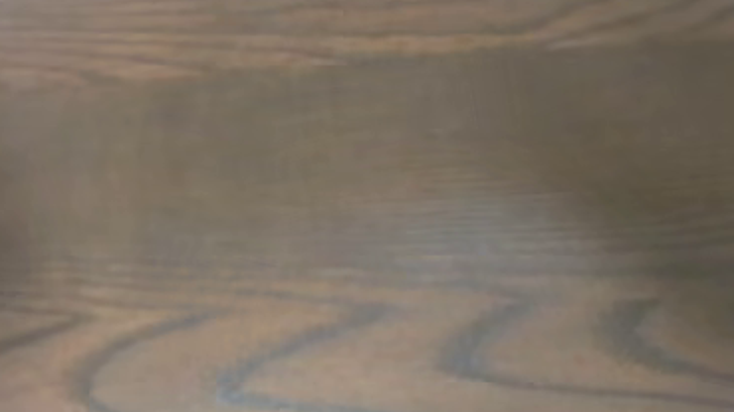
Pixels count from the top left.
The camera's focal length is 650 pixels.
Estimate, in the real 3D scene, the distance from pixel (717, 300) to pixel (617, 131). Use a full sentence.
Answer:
The Euclidean distance from pixel (717, 300) to pixel (617, 131) measures 4.8in.
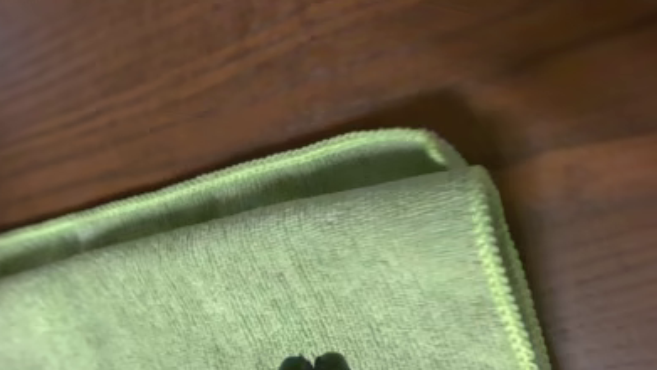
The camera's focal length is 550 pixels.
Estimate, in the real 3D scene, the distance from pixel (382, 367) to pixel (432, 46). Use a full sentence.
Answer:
The Euclidean distance from pixel (382, 367) to pixel (432, 46) measures 4.0in.
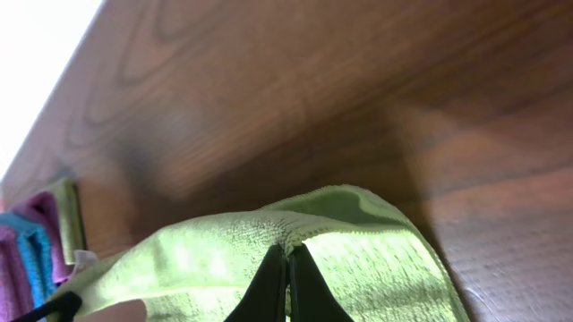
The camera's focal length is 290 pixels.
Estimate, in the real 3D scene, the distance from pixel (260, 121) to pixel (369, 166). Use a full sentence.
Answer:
The Euclidean distance from pixel (260, 121) to pixel (369, 166) measures 3.5in.
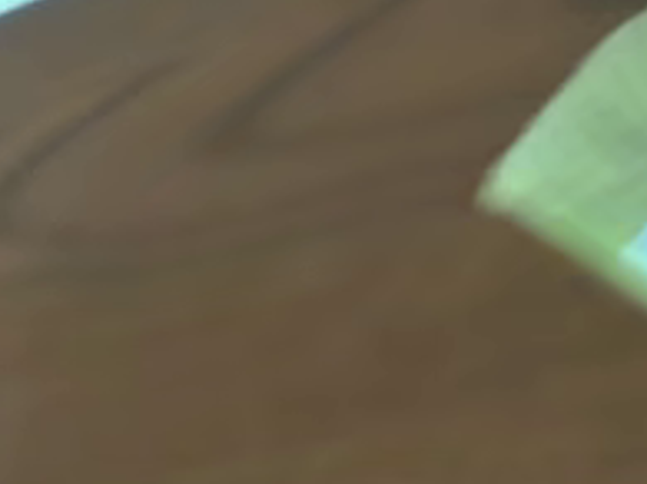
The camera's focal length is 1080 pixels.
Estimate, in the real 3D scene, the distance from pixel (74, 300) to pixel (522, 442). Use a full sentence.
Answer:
The Euclidean distance from pixel (74, 300) to pixel (522, 442) measures 6.8in.
